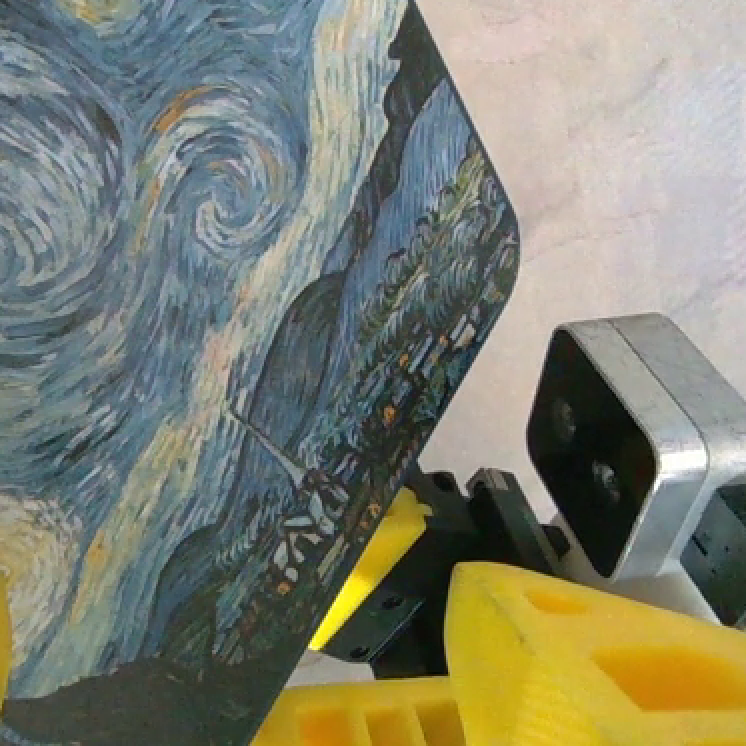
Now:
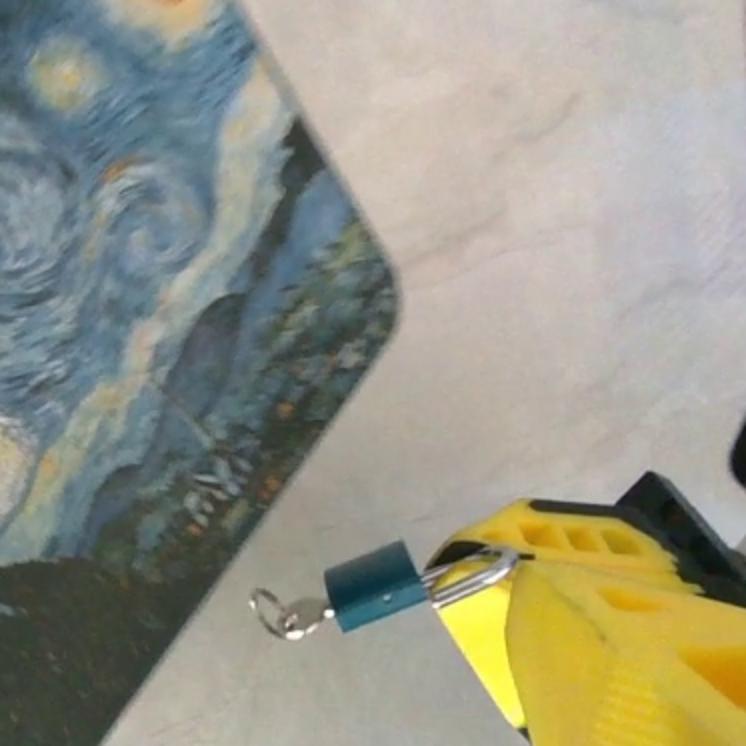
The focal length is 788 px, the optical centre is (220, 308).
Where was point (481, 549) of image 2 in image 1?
hidden
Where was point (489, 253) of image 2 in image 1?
[554, 240]
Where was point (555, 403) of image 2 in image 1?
hidden
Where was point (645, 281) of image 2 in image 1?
[698, 277]
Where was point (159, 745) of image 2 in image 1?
out of view
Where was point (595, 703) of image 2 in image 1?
on the gripper
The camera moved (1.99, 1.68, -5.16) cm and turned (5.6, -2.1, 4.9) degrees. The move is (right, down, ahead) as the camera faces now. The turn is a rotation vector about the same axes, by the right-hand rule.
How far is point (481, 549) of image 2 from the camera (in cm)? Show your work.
Same point in image 1: hidden, so can't triangulate
Estimated depth ≈ 20.2 cm
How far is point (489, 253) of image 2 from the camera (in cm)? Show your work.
Same point in image 1: (554, 240)
Lens distortion: small
Corrected for the turn = (554, 240) rotated by (-5.6, 2.1, -4.9) degrees = (583, 287)
Shift in x = 583 - 489 = 94 px
Pixels from centre = 583 - 220 = 363 px
Depth = (focal length * move right - pixels from centre * move ahead) / shift = (788 * 1.99 - 363 * (-5.16)) / 94 = (1568.12 - (-1873.08)) / 94 = 3441.2 / 94 = 36.6 cm
